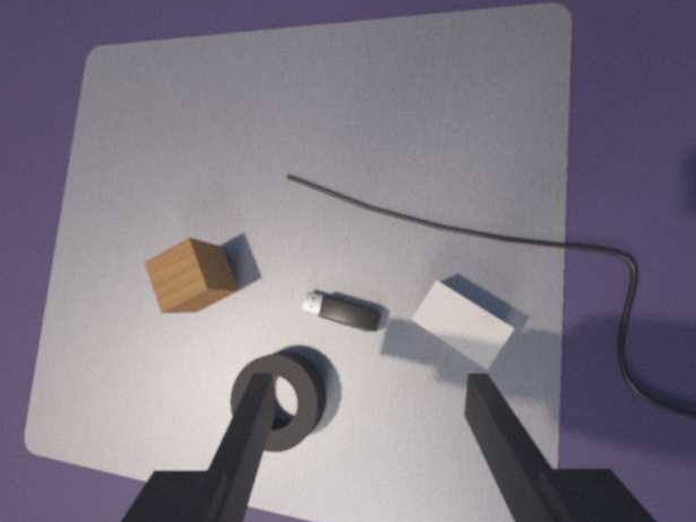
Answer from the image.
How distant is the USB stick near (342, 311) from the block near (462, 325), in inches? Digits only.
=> 2.8
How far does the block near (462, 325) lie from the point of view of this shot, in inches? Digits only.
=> 7.9
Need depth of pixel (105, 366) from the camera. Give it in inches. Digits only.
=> 11.0
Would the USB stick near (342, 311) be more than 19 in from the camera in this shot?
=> No.
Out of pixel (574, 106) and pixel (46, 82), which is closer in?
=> pixel (574, 106)
